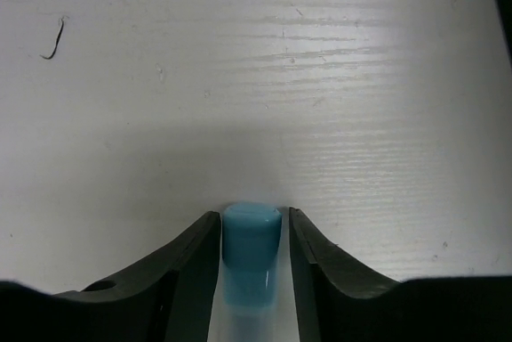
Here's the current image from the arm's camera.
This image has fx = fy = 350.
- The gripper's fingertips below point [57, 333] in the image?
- no
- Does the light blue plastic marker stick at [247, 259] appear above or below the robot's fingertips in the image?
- below
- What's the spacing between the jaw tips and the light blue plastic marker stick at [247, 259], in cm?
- 1.8cm
